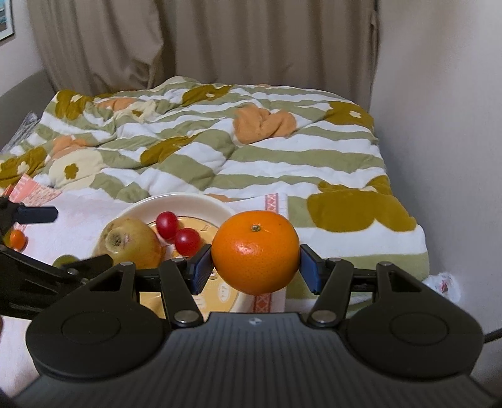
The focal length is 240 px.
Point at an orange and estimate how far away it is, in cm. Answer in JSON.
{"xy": [255, 249], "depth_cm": 11.6}
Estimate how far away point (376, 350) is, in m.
0.039
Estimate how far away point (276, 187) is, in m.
0.535
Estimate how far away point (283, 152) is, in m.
0.705
